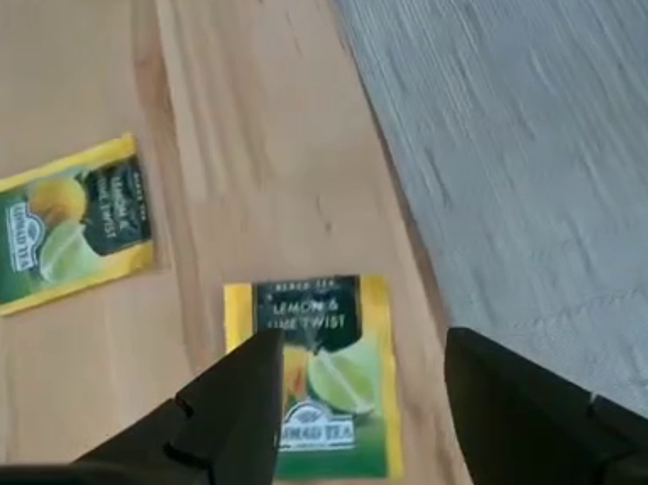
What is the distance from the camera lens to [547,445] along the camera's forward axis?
0.068 m

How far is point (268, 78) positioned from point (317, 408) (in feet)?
0.482

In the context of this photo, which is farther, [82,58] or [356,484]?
[82,58]

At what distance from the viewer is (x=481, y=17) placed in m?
0.244

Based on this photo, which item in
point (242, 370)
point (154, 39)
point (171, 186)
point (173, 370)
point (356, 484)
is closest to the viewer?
point (242, 370)

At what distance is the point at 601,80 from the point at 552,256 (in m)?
0.080

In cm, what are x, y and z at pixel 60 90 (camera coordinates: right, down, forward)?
(-12.9, -7.4, 26.7)

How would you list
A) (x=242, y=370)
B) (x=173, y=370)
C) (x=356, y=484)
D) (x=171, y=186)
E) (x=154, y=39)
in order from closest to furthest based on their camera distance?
1. (x=242, y=370)
2. (x=356, y=484)
3. (x=173, y=370)
4. (x=171, y=186)
5. (x=154, y=39)

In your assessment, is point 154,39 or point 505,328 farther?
point 154,39

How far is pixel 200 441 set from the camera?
0.061 metres

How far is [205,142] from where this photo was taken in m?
0.245

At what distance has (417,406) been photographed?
19.7cm

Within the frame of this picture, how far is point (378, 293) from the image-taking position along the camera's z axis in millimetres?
211

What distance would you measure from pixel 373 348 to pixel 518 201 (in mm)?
81

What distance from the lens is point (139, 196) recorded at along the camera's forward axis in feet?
0.790

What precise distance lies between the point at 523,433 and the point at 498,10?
0.219m

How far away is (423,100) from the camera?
235 millimetres

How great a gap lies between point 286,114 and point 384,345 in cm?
11.0

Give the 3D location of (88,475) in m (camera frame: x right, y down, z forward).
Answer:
(-0.015, 0.015, 0.034)

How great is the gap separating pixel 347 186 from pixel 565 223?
0.086 meters

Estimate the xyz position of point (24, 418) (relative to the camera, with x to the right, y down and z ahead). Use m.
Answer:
(-0.121, 0.071, 0.217)

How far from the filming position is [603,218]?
0.208 m

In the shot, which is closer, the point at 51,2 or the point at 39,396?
the point at 39,396
